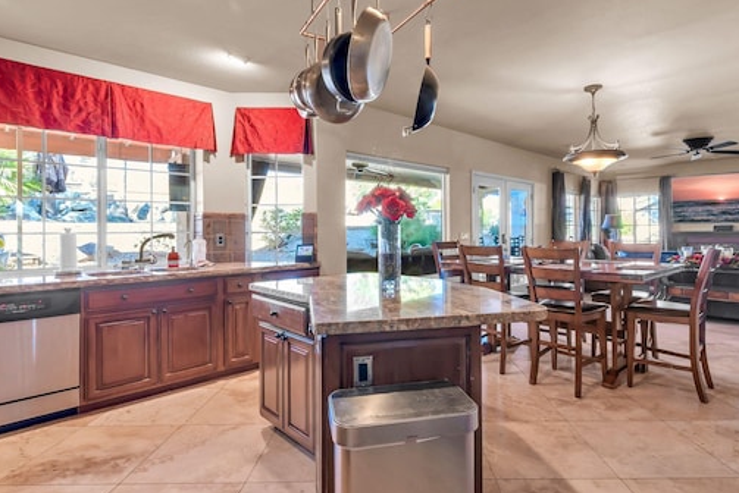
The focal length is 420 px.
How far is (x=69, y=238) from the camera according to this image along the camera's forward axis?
320 centimetres

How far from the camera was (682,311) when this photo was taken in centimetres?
293

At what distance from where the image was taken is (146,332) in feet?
10.1

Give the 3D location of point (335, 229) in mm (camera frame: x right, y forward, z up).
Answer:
(-321, 4184, 173)

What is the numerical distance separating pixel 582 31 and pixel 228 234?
3.34 metres

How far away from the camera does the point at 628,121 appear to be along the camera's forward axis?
4.91 m

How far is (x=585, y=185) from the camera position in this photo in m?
8.02

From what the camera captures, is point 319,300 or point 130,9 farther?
point 130,9

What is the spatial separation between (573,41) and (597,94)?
1359 mm

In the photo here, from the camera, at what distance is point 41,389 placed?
275 cm

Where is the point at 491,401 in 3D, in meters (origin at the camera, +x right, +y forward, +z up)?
(0.85, 2.91, -1.07)

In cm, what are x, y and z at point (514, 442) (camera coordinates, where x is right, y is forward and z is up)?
(82, 236, -109)

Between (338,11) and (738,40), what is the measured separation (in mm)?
2882

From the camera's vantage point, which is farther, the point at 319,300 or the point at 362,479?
the point at 319,300

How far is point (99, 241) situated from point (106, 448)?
1.77 meters

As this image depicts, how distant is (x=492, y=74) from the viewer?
3.51 meters

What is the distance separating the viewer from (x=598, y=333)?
122 inches

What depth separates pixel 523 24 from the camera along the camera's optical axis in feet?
8.61

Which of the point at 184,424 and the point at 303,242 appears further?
the point at 303,242

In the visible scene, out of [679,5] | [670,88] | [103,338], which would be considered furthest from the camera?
[670,88]

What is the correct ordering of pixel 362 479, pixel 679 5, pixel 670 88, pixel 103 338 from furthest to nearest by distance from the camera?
pixel 670 88
pixel 103 338
pixel 679 5
pixel 362 479

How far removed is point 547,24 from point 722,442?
8.82ft

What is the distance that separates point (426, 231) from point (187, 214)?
9.17 ft
